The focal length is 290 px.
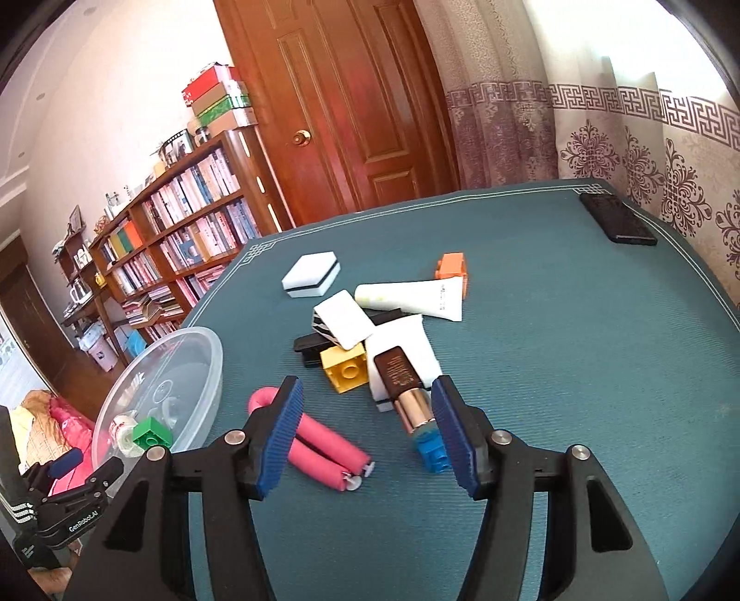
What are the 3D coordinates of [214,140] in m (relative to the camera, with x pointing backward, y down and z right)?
(-0.849, -0.656, -0.588)

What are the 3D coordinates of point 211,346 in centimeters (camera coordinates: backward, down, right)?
(-26.0, 3.9, -15.8)

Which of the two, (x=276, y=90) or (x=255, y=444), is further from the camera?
(x=276, y=90)

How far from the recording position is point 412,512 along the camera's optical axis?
5.03 inches

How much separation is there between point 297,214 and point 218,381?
1159 mm

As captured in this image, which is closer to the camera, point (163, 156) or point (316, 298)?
point (316, 298)

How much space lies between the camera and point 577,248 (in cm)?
25.1

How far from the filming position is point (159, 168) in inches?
38.98

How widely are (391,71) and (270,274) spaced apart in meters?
0.960

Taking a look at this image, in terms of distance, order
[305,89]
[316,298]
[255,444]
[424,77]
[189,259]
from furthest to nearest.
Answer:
[189,259] > [305,89] > [424,77] > [316,298] > [255,444]

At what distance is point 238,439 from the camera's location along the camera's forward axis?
7.2 cm

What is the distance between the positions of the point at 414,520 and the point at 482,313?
0.171m

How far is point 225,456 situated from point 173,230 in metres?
1.514

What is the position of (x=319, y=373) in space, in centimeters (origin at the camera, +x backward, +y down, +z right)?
(-23.5, 5.5, -3.9)

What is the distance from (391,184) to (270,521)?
115.8cm

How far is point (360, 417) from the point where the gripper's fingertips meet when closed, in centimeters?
7.3

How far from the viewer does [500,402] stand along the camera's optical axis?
163 millimetres

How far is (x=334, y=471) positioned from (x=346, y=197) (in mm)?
1151

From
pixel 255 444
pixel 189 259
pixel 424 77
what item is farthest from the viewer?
pixel 189 259

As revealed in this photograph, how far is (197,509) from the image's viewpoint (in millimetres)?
149

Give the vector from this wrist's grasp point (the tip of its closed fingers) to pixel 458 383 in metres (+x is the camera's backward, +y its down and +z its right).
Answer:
(-0.057, 0.016, 0.064)

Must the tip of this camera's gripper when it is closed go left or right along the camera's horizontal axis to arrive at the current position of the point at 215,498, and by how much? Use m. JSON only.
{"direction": "left", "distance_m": 0.036}

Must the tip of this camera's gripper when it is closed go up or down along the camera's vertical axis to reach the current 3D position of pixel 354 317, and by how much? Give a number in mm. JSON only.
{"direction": "up", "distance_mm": 30}

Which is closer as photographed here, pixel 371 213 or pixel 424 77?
pixel 371 213

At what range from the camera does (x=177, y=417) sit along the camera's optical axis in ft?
0.761

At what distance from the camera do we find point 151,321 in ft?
5.155

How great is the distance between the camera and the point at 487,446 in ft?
0.231
